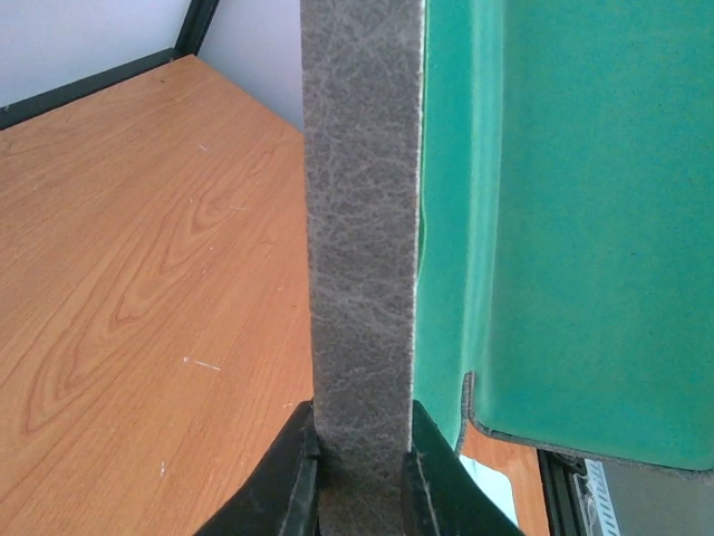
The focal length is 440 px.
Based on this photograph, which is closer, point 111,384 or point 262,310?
point 111,384

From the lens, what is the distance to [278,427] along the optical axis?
1.245 ft

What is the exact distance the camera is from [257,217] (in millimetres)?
541

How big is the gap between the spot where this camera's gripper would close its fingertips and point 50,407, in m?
0.291

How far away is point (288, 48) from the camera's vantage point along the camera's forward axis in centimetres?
73.0

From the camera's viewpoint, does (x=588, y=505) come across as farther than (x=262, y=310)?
Yes

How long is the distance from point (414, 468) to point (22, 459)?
308 mm

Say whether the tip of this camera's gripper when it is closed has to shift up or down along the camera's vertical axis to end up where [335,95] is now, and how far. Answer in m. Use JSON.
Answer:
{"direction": "up", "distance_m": 0.059}

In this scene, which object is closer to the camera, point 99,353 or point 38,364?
point 38,364

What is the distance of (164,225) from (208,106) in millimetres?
264

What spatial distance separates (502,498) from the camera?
478 millimetres

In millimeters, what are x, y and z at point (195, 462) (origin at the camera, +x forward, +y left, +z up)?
(323, 118, -144)

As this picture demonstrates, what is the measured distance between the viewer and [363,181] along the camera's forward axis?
2.44 inches

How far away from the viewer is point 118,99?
20.78 inches

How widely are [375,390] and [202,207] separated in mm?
469

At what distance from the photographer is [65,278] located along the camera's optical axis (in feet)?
1.156

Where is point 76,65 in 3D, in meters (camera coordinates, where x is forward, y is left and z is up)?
(0.509, 0.326, 0.240)

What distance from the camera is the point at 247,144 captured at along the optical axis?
0.629 meters

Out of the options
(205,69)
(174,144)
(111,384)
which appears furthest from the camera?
(205,69)

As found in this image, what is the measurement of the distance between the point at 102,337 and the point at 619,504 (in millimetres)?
677

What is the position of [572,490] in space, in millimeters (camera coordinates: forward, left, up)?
(556, -283, -285)

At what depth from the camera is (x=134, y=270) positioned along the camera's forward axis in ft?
1.291

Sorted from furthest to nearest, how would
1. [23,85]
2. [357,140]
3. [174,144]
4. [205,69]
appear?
1. [205,69]
2. [174,144]
3. [23,85]
4. [357,140]

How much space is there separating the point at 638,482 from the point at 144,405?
2.342 ft

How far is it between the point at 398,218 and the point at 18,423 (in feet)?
1.069

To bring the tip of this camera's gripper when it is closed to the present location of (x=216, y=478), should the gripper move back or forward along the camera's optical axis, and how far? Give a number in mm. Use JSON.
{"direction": "forward", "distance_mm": 230}

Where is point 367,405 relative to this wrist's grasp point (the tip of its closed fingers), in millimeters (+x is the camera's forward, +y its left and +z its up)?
(-25, -1, 13)
